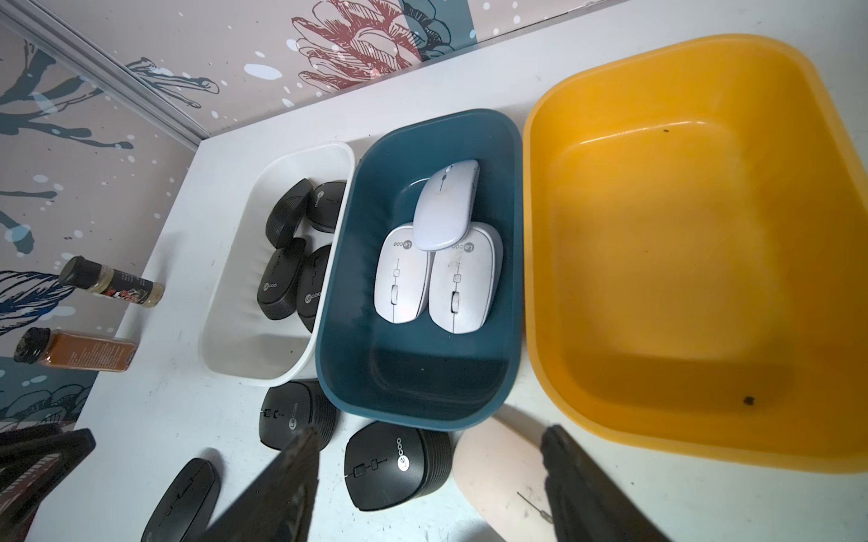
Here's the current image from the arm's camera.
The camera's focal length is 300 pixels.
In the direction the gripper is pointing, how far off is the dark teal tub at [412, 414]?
~8.3 centimeters
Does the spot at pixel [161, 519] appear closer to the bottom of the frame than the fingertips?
yes
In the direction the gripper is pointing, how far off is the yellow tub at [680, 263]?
~14.2 centimeters
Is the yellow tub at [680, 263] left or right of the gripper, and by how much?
right by 18.3 centimeters
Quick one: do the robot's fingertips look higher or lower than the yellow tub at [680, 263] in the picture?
lower
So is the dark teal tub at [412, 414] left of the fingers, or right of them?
left
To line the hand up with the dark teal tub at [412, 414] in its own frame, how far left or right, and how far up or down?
left by 1.4 centimeters / down by 9.0 centimeters
